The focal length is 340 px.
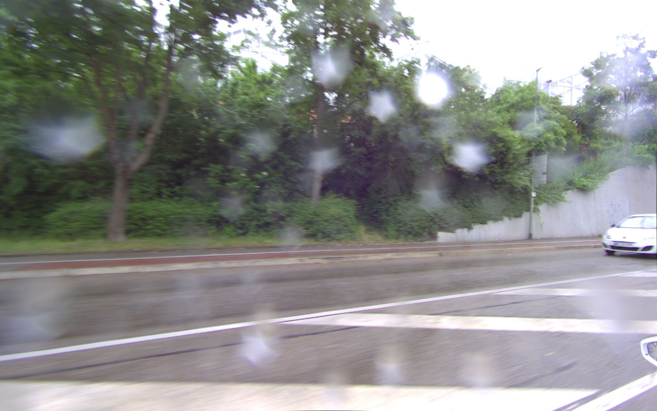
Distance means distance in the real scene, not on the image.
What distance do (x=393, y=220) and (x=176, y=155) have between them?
9832 mm

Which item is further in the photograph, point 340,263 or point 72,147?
point 72,147

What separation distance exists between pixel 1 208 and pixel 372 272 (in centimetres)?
1509

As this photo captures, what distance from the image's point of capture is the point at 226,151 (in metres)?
15.4

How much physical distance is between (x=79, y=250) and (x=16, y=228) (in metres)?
5.96

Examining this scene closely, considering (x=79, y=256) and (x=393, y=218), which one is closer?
(x=79, y=256)

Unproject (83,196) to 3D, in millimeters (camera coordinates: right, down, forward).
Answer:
(-9647, -420, 13127)

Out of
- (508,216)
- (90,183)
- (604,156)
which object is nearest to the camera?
(90,183)

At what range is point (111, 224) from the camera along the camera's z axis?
10670mm

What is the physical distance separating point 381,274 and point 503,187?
719cm

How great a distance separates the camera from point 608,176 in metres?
20.4

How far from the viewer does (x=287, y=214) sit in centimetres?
1428

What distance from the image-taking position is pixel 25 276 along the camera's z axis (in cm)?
660

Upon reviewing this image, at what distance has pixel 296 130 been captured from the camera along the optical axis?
14208 millimetres

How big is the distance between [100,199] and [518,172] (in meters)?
18.0

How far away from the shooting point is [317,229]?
12872 millimetres

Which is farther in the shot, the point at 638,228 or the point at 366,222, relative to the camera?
the point at 366,222

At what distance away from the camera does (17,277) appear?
6.53 m

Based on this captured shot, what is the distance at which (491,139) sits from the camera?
1437 cm

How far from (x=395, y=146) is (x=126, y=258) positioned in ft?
37.7

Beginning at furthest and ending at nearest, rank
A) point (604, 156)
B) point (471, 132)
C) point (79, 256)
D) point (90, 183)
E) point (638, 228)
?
point (604, 156) → point (471, 132) → point (90, 183) → point (638, 228) → point (79, 256)

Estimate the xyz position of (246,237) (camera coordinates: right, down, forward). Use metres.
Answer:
(-3.15, 1.03, 12.48)

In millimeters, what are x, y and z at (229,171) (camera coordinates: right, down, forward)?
(-4566, -1557, 15149)
